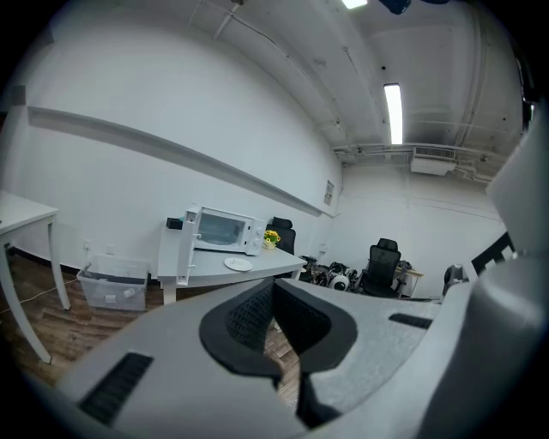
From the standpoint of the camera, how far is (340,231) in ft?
10.59

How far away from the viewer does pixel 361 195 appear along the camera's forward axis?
10.001 ft

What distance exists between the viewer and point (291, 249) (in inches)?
75.54

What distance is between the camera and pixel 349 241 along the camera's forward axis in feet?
9.91

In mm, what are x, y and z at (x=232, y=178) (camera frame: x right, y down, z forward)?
(-491, -475, 1489)

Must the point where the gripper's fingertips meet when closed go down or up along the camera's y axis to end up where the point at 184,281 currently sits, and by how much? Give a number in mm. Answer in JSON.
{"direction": "down", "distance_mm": 156}

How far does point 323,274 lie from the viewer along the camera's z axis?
1894 millimetres

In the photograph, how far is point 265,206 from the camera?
190.2cm

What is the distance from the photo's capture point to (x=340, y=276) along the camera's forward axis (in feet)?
6.02

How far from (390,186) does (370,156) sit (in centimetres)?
94.5

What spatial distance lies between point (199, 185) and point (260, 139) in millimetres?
935

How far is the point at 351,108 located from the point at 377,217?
2.48m

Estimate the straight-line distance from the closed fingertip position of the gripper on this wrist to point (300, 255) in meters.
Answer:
2.82

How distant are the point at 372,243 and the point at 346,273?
102.0 centimetres

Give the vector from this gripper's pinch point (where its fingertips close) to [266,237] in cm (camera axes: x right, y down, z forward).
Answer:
(-7.3, 12.6, 104.1)

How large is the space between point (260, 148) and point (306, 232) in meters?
1.96

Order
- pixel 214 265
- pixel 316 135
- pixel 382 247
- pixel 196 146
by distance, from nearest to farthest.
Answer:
pixel 214 265 < pixel 196 146 < pixel 382 247 < pixel 316 135

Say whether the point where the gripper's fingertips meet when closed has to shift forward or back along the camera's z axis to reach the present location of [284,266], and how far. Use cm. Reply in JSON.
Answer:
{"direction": "forward", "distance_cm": 71.4}

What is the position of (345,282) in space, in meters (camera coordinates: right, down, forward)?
(1.129, 1.020, 1.768)

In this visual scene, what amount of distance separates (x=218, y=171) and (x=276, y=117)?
46.15 inches

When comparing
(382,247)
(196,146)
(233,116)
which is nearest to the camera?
(196,146)

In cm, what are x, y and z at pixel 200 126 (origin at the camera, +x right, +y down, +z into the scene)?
(-71.4, -89.5, 100.8)

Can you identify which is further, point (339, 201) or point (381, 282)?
point (339, 201)

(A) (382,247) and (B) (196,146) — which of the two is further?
(A) (382,247)

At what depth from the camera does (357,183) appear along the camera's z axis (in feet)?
10.43

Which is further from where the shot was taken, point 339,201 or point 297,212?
point 339,201

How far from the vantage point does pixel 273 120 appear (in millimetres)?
1563
